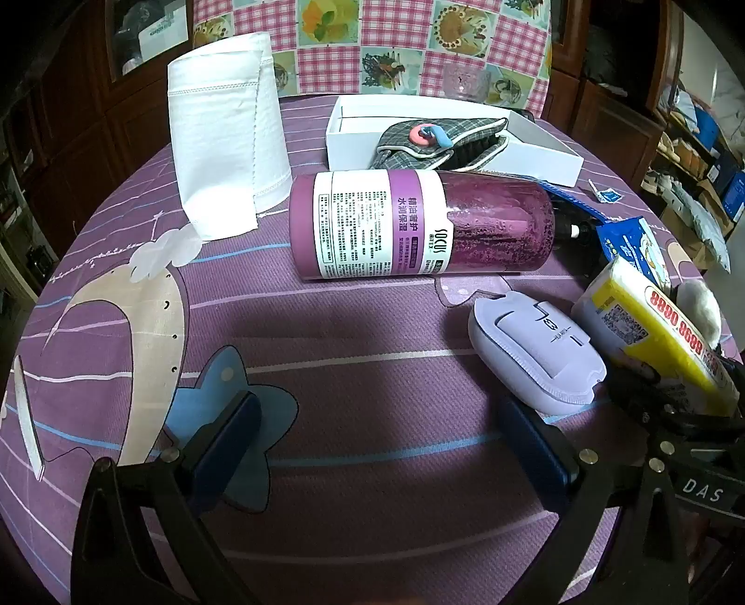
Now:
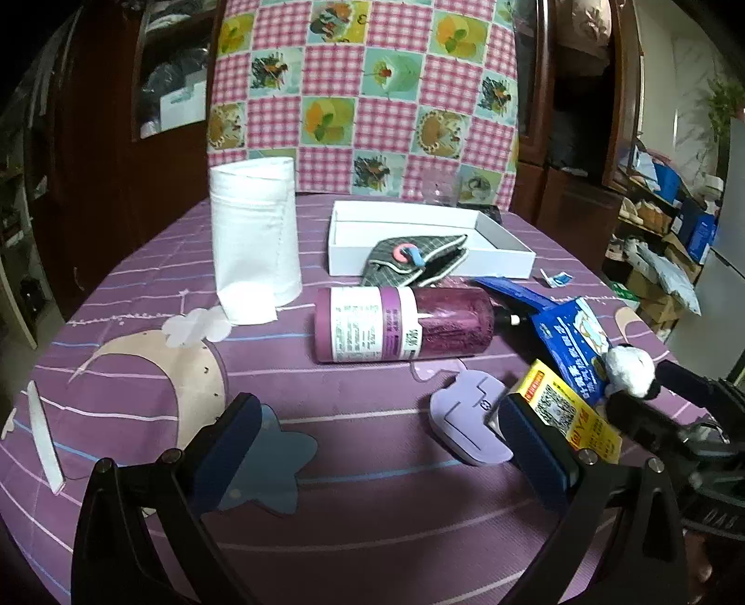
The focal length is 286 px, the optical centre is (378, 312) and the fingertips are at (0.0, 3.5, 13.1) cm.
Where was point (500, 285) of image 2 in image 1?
[549, 187]
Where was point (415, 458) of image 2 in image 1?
[436, 427]
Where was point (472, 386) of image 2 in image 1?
[528, 304]
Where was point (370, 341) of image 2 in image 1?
[374, 246]
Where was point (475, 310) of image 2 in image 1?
[528, 208]
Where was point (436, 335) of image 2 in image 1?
[475, 239]
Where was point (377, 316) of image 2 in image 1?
[384, 208]
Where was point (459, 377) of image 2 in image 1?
[507, 296]
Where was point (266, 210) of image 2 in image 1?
[232, 91]
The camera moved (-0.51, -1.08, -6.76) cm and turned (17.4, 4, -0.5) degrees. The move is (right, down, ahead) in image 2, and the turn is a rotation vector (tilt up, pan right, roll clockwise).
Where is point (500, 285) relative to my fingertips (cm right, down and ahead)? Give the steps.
Same point in image 1: (549, 187)
Lens distortion: too large to triangulate
Estimated depth: about 28.3 cm
Right of the camera: about 12.9 cm
Down from the camera: about -2.8 cm
From the fingertips = (right, down, depth) - fingertips = (12.9, -2.8, 28.3) - (0.0, 3.5, 13.1) = (12.9, -6.3, 15.2) cm
Between the fingers? no
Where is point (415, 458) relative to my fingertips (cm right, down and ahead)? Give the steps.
Same point in image 1: (436, 427)
Lens distortion: too large to triangulate
Estimated depth: about 15.9 cm
Right of the camera: about 2.2 cm
Down from the camera: about 9.0 cm
From the fingertips = (right, down, depth) - fingertips = (2.2, 9.0, 15.9) - (0.0, 3.5, 13.1) = (2.2, 5.5, 2.8) cm
Between the fingers? no
